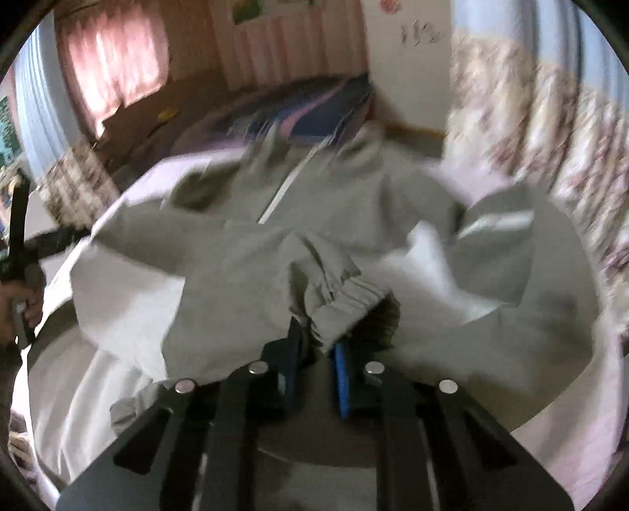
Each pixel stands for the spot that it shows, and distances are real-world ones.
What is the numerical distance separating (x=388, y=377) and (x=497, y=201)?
223 millimetres

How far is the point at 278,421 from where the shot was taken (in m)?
0.064

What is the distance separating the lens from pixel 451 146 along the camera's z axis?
1.290 feet

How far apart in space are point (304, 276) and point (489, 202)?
0.675 ft

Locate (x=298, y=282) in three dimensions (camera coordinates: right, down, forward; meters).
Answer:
(-0.009, 0.014, 0.134)

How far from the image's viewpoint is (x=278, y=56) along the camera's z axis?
7.559 ft

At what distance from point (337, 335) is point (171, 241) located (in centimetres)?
21.0

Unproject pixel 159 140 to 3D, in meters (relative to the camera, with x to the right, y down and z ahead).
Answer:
(-1.388, -1.041, 1.633)

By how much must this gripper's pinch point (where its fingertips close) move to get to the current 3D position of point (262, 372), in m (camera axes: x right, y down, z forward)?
(-0.019, 0.002, -0.057)

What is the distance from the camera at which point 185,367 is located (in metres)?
0.138

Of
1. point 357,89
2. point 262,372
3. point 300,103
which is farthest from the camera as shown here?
point 357,89

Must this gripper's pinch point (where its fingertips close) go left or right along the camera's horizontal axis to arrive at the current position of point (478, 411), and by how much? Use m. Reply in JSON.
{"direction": "right", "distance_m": 0.048}

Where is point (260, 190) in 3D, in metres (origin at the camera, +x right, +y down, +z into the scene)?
(-0.068, -0.083, 0.283)

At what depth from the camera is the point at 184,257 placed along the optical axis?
215 mm

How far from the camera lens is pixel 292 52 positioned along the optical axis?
222.9cm

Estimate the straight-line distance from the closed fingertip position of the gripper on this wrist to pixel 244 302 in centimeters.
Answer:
5.7

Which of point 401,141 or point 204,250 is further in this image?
point 401,141

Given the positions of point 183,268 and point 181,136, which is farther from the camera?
point 181,136

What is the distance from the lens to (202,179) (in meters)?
0.289

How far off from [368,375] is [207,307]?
137mm

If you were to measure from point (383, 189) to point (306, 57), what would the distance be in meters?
3.178

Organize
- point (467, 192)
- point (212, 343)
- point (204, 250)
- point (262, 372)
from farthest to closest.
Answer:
point (467, 192), point (204, 250), point (212, 343), point (262, 372)

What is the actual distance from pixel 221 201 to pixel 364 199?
7.01 inches

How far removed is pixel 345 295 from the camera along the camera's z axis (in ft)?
0.386

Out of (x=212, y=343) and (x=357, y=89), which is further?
(x=357, y=89)

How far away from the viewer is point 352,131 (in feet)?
4.295

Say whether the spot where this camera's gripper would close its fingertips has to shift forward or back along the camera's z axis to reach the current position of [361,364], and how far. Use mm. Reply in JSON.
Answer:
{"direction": "back", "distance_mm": 47}
